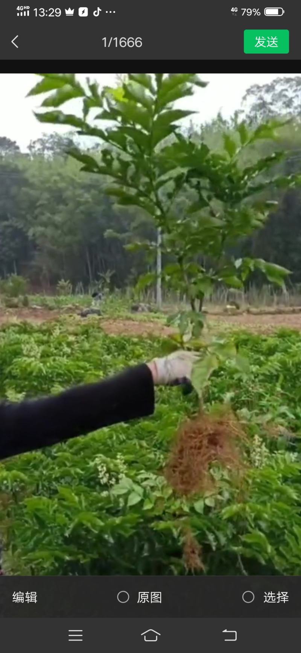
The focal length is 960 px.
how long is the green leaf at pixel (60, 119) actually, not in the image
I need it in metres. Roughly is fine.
0.1 m
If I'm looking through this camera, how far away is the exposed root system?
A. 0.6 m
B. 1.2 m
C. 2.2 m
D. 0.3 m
C
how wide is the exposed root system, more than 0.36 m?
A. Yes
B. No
B
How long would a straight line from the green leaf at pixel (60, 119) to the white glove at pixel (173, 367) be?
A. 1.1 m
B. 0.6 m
B
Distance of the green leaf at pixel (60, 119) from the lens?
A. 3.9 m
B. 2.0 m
B
